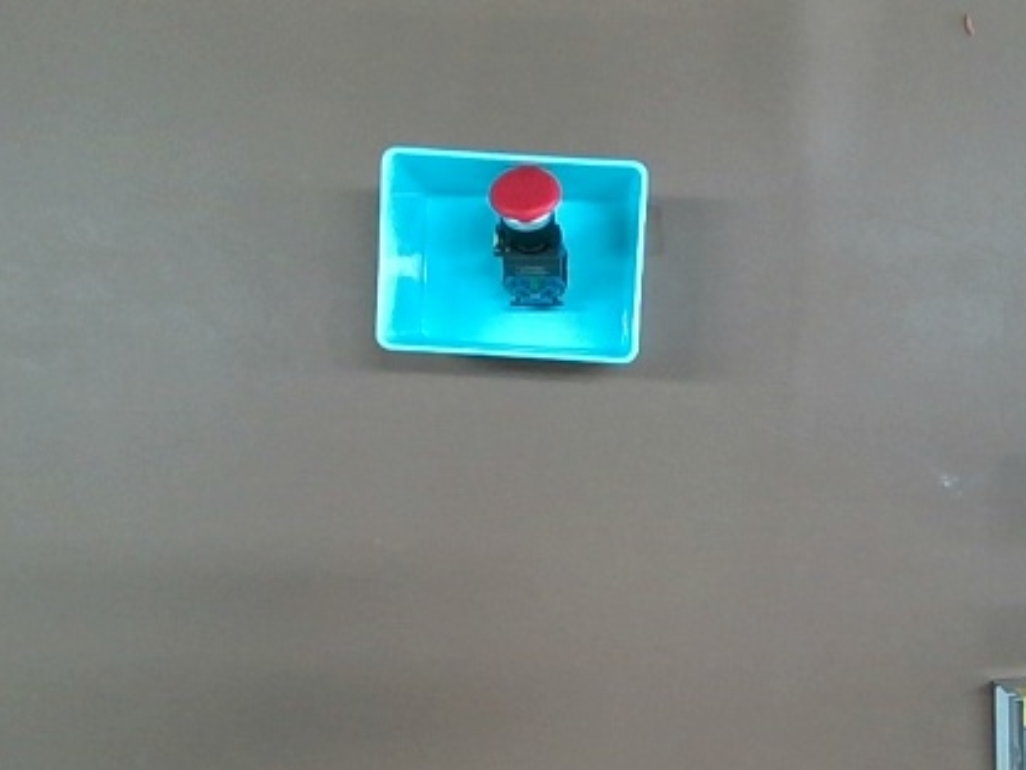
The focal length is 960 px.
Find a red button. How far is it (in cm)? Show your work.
Pixel: (526, 193)
Edge pixels: (503, 217), (546, 173)
Span in pixels = √((546 - 503)² + (217 - 173)²) = 62 px
Real span ≈ 3.3 cm
Depth = focal length · real span / span in pixels = 960 · 3.3 / 62 = 51.1 cm
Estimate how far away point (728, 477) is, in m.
0.600
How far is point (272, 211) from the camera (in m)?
0.581
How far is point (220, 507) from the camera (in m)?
0.601
